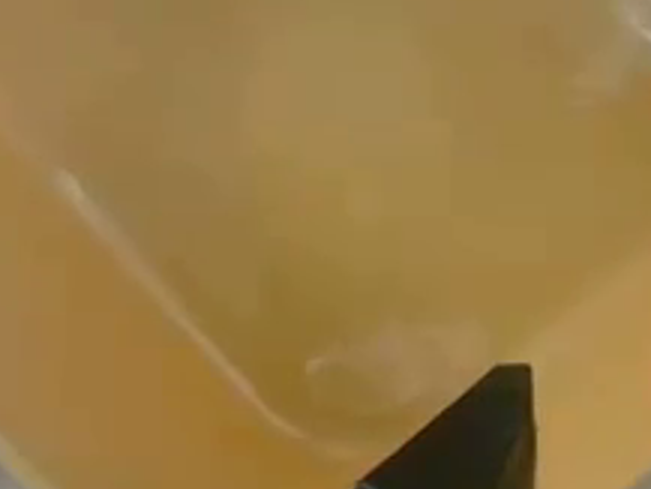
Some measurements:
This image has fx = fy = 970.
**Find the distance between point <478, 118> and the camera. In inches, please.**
6.7 inches

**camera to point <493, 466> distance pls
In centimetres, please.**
7.7 centimetres

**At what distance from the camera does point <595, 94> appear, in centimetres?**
16.6 centimetres

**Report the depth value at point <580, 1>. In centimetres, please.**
16.4 centimetres

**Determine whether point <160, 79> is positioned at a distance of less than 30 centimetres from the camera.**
Yep

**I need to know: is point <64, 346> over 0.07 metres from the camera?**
Yep

